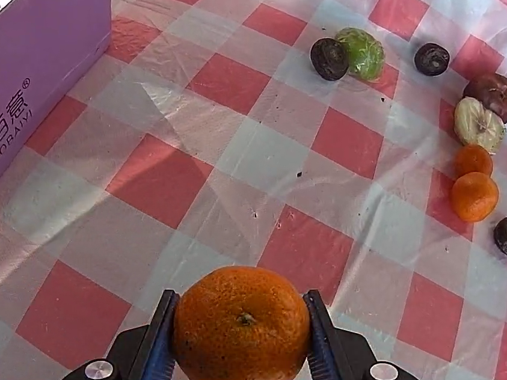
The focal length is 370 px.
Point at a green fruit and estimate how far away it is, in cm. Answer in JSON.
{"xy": [366, 53], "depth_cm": 32.4}
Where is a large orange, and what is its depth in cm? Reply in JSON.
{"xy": [239, 341], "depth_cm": 9.0}
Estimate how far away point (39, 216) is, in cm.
22.3
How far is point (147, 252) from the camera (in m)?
0.23
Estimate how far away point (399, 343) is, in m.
0.23
